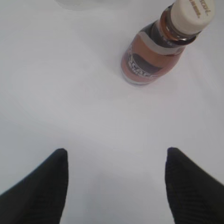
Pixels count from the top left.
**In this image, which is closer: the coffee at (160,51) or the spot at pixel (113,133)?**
coffee at (160,51)

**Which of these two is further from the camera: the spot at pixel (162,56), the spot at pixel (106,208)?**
spot at pixel (106,208)

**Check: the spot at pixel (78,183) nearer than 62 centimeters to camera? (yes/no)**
Yes.

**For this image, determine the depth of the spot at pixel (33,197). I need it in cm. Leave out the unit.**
7.6

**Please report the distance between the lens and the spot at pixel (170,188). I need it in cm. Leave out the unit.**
11.2

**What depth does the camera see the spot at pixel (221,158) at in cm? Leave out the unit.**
33.6

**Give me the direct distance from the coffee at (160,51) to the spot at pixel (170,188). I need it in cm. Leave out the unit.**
14.5

